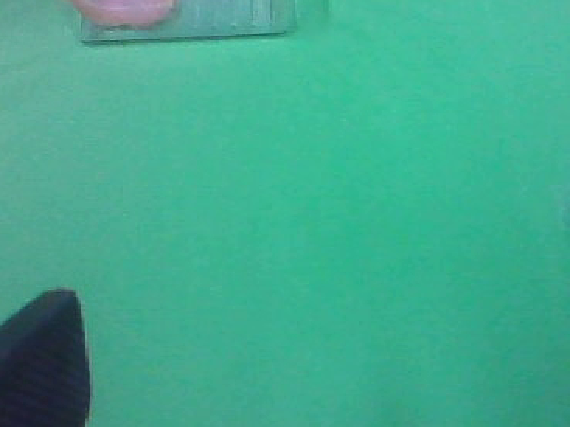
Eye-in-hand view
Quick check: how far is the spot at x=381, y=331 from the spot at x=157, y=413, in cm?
10.1 centimetres
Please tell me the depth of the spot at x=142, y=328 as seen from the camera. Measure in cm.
35.5 centimetres
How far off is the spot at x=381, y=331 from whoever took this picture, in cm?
34.9 centimetres
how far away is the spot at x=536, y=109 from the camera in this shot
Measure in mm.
402 millimetres
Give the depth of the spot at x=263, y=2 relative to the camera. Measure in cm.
41.9 centimetres
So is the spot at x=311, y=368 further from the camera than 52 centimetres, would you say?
no
